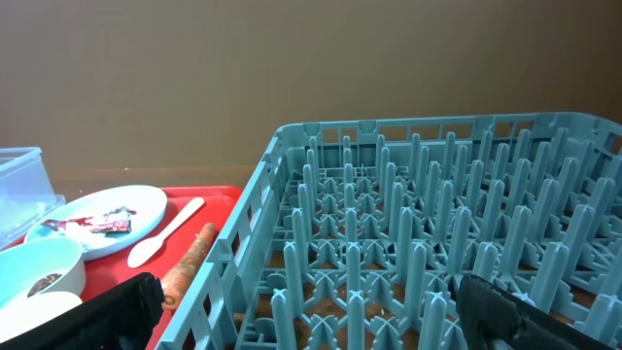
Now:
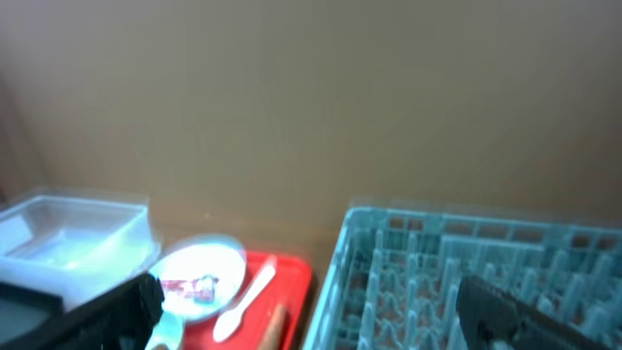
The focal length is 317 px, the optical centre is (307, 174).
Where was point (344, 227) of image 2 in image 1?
[274, 137]
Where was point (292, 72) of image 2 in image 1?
out of view
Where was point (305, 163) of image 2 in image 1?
[230, 89]
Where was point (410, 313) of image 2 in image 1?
[350, 210]
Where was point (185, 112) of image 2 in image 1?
[83, 41]
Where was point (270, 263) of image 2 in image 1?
[198, 195]
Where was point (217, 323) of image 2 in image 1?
[132, 251]
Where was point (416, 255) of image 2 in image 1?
[353, 165]
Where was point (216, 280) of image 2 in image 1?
[133, 212]
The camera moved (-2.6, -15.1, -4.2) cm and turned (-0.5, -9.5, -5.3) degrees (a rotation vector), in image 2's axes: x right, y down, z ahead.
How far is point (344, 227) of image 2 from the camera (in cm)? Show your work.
Same point in image 1: (274, 137)
Lens distortion: small
With the camera's turn undone = (274, 137) rotated by (0.5, 9.5, 5.3) degrees = (330, 134)
Shift in y = 134 - 227 = -93 px
Pixels from centre = 134 - 174 = -40 px
Depth = (focal length × move down - pixels from centre × move ahead) / shift = (317 × (-15.1) - (-40) × (-4.2)) / (-93) = (-4786.7 - 168) / (-93) = -4954.7 / (-93) = 53.3 cm
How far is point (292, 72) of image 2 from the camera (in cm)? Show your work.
Same point in image 1: out of view, so can't triangulate
Depth ≈ 57.0 cm
